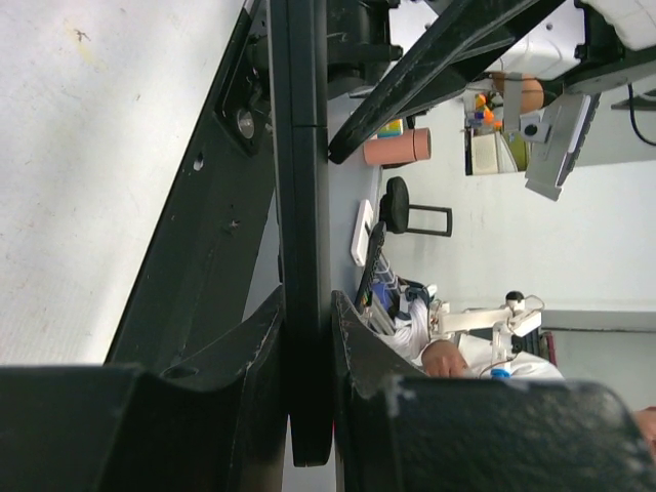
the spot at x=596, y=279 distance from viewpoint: 2.085 metres
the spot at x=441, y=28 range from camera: 0.098 metres
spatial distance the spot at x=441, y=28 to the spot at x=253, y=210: 0.346 metres
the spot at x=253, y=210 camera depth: 0.427 metres
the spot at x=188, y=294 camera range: 0.330 metres
